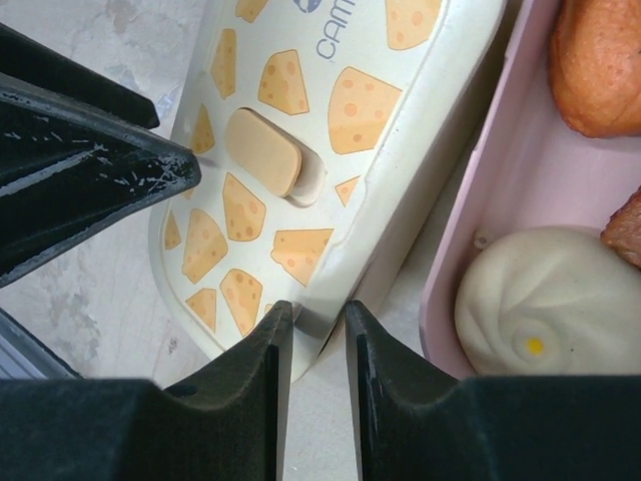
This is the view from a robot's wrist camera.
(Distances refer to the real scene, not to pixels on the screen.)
point-to-point distance the spot at pixel <78, 119>–the spot at pixel <92, 208> - 2.7 centimeters
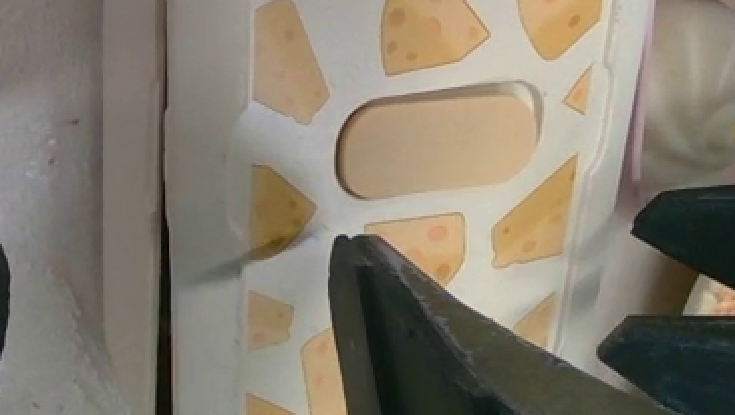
point-to-point distance the spot at pixel <80, 8>–the spot at pixel <157, 12> - 5.3 centimeters
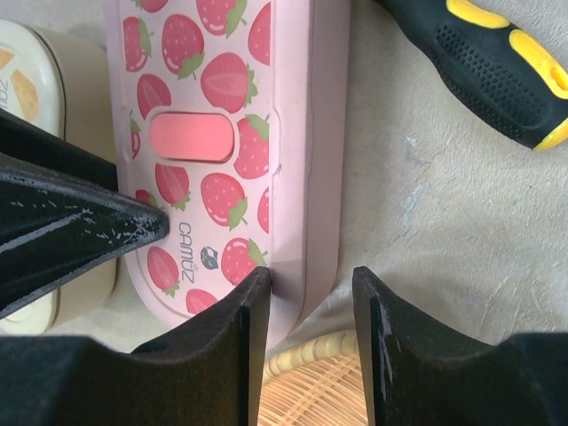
point-to-point distance the spot at pixel <299, 169>–the spot at pixel <382, 374> - 7.8 centimeters
